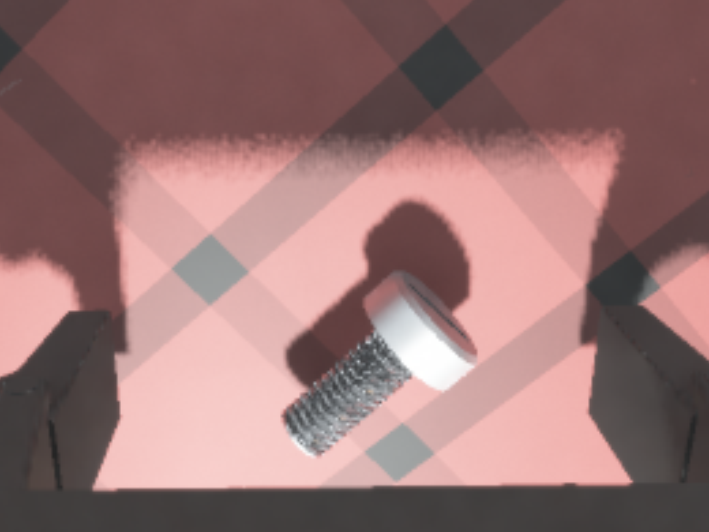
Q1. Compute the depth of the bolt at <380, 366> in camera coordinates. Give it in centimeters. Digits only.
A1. 14.9

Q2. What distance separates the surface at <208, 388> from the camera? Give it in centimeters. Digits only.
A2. 16.6

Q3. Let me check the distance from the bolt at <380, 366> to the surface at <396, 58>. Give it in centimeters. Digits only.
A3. 5.6

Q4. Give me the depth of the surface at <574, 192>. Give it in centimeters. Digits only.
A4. 15.5

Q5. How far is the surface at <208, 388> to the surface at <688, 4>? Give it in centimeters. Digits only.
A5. 11.7

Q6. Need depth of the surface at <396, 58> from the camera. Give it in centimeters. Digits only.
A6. 14.3

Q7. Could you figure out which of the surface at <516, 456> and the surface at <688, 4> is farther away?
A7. surface at <516, 456>

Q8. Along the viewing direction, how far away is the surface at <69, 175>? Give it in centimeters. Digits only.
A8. 14.7

